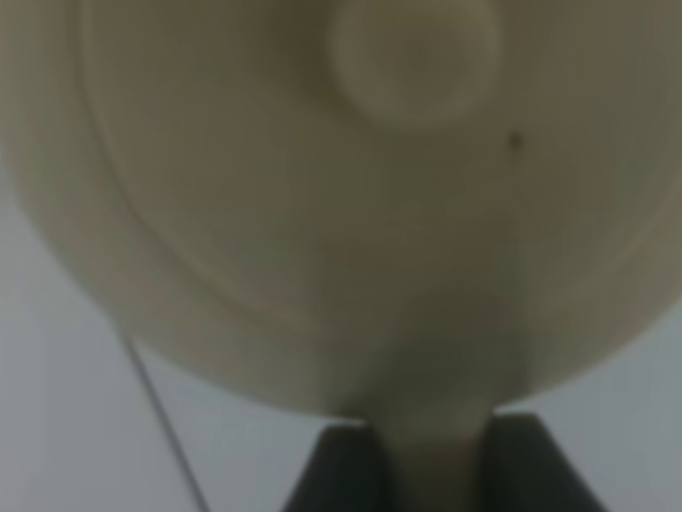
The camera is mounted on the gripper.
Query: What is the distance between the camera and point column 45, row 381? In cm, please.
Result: 36.3 centimeters
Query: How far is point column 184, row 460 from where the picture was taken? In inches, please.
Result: 13.8 inches
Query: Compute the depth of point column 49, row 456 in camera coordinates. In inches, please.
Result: 14.4 inches
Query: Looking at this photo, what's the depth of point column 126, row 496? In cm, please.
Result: 35.8 centimeters
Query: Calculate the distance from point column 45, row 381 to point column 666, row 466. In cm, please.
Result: 18.8 centimeters
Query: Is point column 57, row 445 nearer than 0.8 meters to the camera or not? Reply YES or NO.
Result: YES
